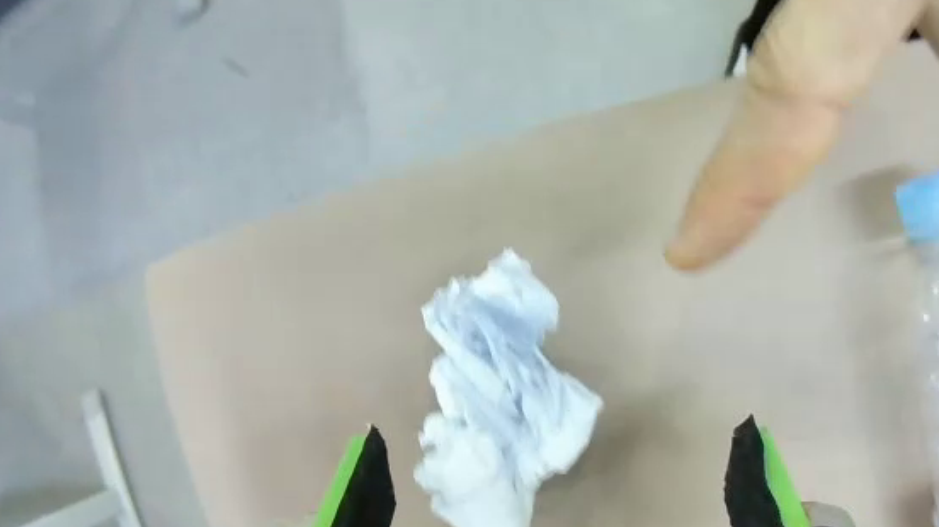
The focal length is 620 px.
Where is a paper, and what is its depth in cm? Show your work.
Location: (512, 425)
Endpoints: (437, 400), (599, 406)
Apparent size = √((599 - 437)² + (406 - 400)²) = 162 px
Real size ≈ 4.6 cm
Depth = focal length · real size / apparent size = 620 · 4.6 / 162 = 17.6 cm
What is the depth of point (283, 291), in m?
0.195
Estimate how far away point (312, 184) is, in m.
1.094
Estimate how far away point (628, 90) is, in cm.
104.3
